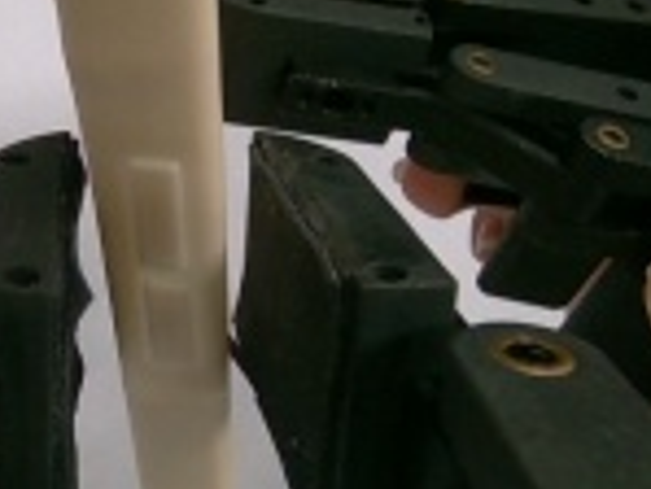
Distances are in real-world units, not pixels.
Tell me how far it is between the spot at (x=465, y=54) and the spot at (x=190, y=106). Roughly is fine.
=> 0.09 m.
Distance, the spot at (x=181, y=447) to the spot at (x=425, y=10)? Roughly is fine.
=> 0.10 m.
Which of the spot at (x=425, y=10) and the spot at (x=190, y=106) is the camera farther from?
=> The spot at (x=425, y=10).
